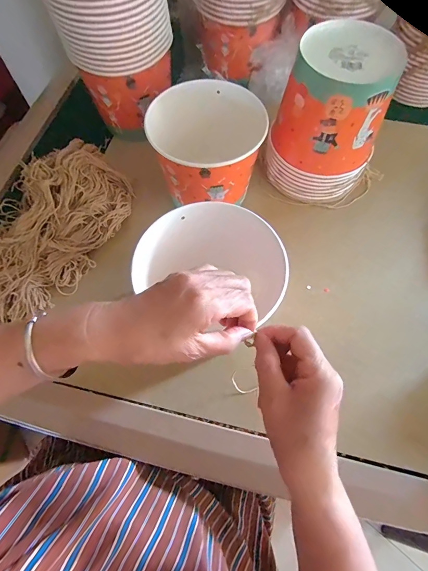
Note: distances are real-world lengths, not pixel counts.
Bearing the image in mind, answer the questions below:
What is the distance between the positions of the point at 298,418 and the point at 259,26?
0.642 meters

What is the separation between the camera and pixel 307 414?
0.786 feet

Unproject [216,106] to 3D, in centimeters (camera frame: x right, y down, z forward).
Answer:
(0.3, -26.4, 46.8)

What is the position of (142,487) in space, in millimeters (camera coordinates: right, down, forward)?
(-85, 239, 374)

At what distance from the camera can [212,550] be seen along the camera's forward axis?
34.8 centimetres

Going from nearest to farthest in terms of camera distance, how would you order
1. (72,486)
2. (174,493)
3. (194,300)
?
(194,300) → (72,486) → (174,493)

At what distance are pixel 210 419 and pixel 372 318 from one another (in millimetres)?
270

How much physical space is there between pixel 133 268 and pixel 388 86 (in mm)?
370

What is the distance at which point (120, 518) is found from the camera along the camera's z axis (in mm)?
320

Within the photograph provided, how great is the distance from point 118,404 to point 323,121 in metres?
0.452

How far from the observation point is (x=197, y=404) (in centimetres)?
41.0

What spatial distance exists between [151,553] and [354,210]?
53.3 centimetres

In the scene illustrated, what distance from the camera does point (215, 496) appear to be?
48.1 centimetres

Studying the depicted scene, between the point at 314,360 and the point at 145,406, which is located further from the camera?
the point at 145,406

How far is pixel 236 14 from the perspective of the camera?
531mm

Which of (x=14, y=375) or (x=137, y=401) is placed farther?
(x=137, y=401)

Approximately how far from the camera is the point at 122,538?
0.961 feet

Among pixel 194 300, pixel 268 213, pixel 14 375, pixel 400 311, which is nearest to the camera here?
pixel 194 300

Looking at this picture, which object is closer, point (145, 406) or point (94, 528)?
point (94, 528)

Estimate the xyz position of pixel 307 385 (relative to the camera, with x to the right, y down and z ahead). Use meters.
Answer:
(0.073, 0.078, 0.247)

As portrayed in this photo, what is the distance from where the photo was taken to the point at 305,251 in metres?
0.501

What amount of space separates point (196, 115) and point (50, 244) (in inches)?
11.16

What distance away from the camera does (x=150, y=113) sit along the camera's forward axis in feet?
1.405
